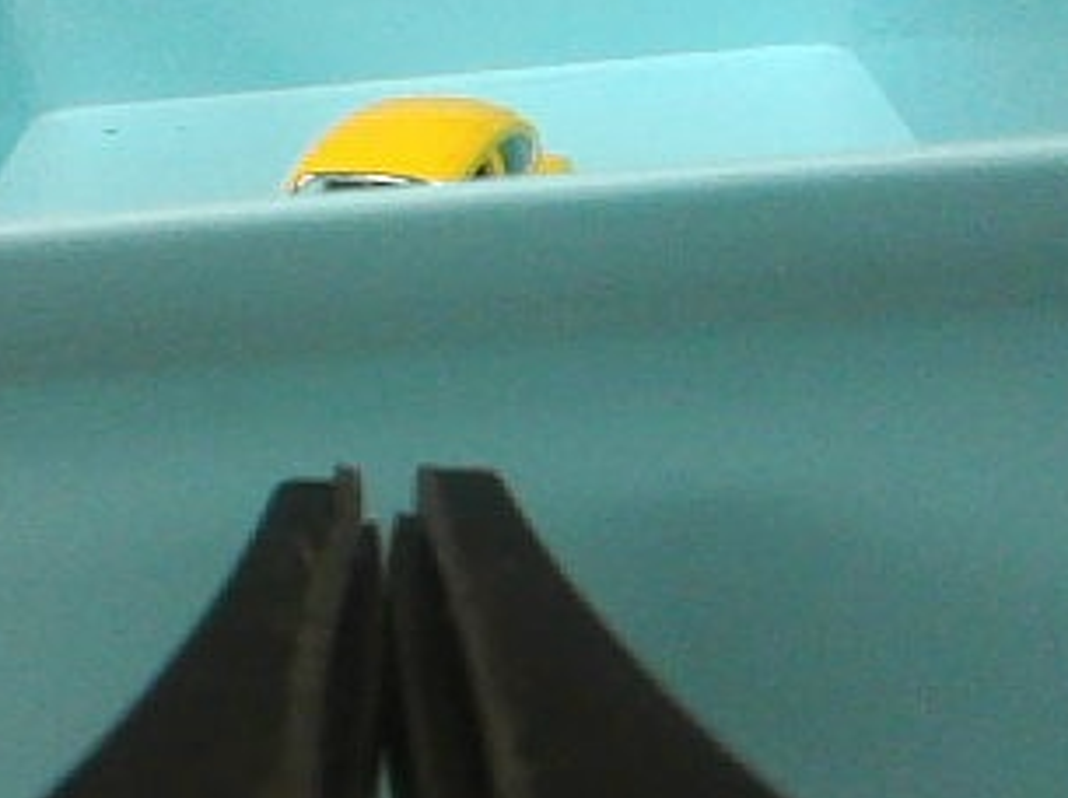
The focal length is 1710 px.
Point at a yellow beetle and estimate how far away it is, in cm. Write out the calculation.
Location: (407, 141)
Opposite edges: (306, 150), (533, 131)
Size in the image = √((533 - 306)² + (150 - 131)²) = 228 px
True size ≈ 4.4 cm
Distance from the camera = focal length · true size / size in the image = 1710 · 4.4 / 228 = 33.0 cm
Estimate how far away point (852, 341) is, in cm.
14.2
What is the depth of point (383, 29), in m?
0.442
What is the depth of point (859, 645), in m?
0.156
